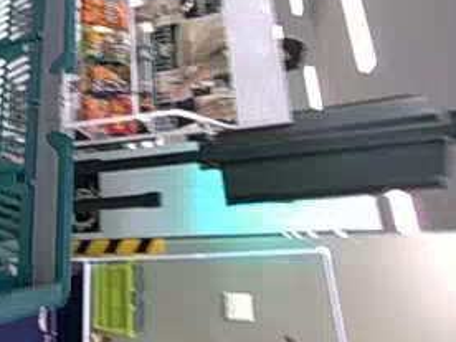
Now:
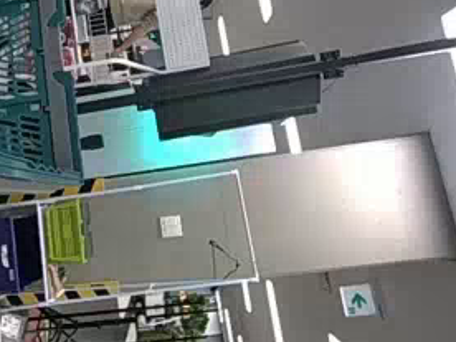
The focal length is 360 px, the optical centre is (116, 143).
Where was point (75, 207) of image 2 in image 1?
[126, 271]
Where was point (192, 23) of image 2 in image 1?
[272, 73]
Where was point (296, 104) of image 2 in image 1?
[411, 175]
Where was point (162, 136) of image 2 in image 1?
[231, 200]
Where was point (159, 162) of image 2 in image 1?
[228, 228]
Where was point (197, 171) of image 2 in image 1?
[274, 243]
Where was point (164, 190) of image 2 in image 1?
[232, 262]
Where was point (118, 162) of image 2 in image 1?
[180, 223]
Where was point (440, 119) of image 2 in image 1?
out of view
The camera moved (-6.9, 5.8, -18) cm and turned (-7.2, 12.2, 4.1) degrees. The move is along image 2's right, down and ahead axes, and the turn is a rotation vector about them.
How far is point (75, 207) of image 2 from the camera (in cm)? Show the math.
In image 1: (126, 271)
Lens distortion: small
Corrected for the turn = (126, 271) rotated by (7.2, -12.2, -4.1) degrees = (57, 225)
Parallax in x = 57 - 75 = -18 px
Pixels from centre = 57 - 116 = -59 px
Depth = (focal length * move right - pixels from centre * move ahead) / parallax = (360 * (-6.9) - (-59) * (-18)) / (-18) = (-2484 - 1062) / (-18) = -3546 / (-18) = 197.0 cm
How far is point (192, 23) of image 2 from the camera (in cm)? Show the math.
In image 1: (272, 73)
Lens distortion: small
Corrected for the turn = (272, 73) rotated by (7.2, -12.2, -4.1) degrees = (184, 23)
Parallax in x = 184 - 192 = -8 px, too small to triangulate
Depth ≈ 163.4 cm
